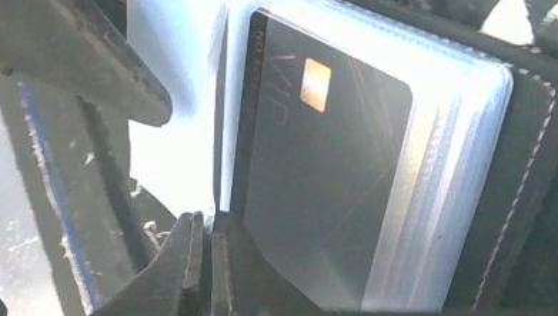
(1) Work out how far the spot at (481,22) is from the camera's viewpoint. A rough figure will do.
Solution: Relative to the camera, the spot at (481,22) sits at a depth of 133 millimetres.
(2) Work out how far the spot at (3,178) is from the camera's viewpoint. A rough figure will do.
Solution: Relative to the camera, the spot at (3,178) sits at a depth of 476 millimetres.
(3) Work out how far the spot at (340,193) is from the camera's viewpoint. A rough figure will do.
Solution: Relative to the camera, the spot at (340,193) sits at a depth of 149 millimetres.
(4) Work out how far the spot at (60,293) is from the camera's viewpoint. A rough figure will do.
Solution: Relative to the camera, the spot at (60,293) sits at a depth of 392 millimetres.
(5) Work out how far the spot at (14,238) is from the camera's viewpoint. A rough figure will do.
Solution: Relative to the camera, the spot at (14,238) sits at a depth of 476 millimetres.
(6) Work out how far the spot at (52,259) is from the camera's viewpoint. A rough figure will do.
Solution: Relative to the camera, the spot at (52,259) sits at a depth of 394 millimetres.
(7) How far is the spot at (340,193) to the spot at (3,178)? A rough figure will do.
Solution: A straight line from the spot at (340,193) to the spot at (3,178) would be 402 millimetres long.
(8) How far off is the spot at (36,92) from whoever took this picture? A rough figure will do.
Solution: From where the picture was taken, the spot at (36,92) is about 386 millimetres away.
